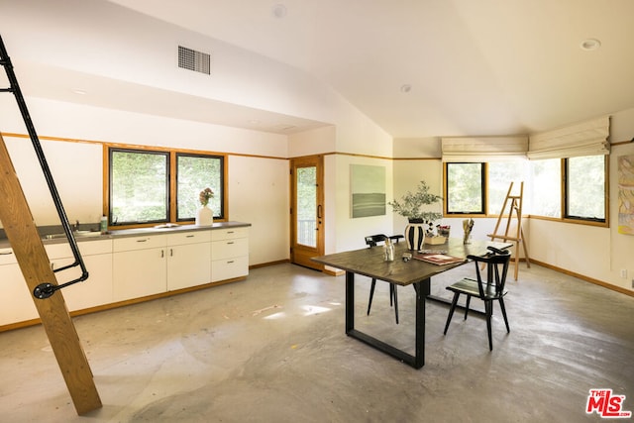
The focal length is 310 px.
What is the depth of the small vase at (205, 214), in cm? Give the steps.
Edges: (204, 206), (204, 225)
True size ≈ 29.9 cm
Size in the image = 225 − 206 = 19 px
Distance from the camera = focal length × true size / size in the image = 310 × 29.9 / 19 = 487.8 cm
